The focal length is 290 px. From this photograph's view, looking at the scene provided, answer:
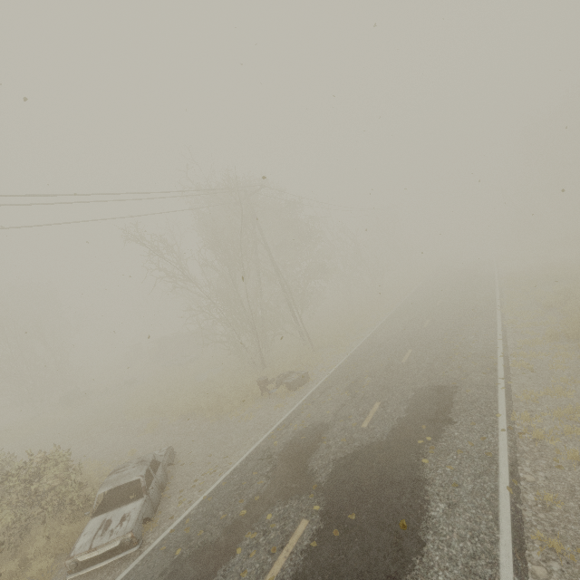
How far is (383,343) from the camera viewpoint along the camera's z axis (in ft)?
54.2

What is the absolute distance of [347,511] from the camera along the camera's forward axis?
636 centimetres

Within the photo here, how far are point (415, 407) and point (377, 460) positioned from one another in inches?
105

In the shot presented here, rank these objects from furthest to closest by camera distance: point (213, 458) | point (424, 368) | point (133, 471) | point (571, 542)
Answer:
1. point (424, 368)
2. point (213, 458)
3. point (133, 471)
4. point (571, 542)

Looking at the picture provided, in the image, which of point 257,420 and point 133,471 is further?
point 257,420

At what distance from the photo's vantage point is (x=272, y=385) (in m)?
14.8

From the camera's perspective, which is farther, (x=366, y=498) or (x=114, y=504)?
(x=114, y=504)

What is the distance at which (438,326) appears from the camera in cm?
1653

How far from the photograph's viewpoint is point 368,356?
1531cm

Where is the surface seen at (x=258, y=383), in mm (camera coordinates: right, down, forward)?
(-1604, 4811, 14875)

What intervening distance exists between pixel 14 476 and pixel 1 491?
2582 millimetres

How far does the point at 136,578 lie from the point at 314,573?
13.7 ft

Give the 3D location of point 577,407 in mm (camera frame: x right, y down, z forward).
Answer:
(7554, 3081, 7613)

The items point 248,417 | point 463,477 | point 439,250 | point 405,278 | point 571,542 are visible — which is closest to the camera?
point 571,542

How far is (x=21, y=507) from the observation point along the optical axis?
883 centimetres

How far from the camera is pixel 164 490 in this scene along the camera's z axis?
9.55 meters

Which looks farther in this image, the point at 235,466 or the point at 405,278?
the point at 405,278

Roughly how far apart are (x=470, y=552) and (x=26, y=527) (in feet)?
40.4

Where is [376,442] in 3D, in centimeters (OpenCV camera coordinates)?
(248, 438, 831)

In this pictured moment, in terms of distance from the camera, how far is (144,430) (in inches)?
618

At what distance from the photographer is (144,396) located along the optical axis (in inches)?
842
